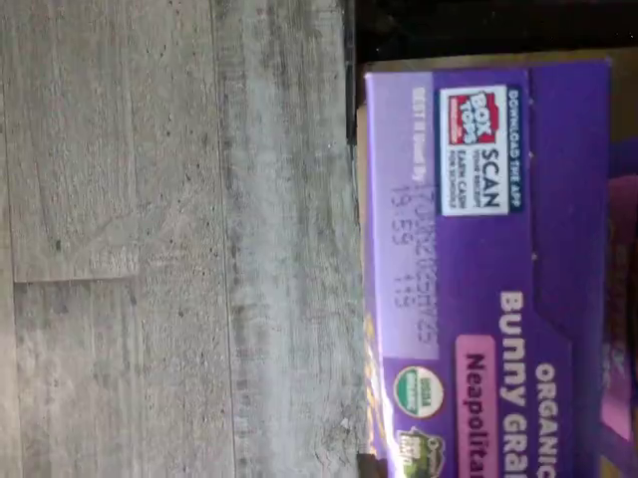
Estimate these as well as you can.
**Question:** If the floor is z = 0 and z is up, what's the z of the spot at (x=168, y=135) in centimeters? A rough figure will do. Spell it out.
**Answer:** Zero centimetres

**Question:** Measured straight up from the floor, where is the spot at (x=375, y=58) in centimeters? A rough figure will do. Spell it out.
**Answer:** Eight centimetres

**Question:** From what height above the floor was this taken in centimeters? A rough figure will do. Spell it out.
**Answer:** Thirty-nine centimetres

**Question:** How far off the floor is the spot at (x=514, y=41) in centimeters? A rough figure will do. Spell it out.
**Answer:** Ten centimetres

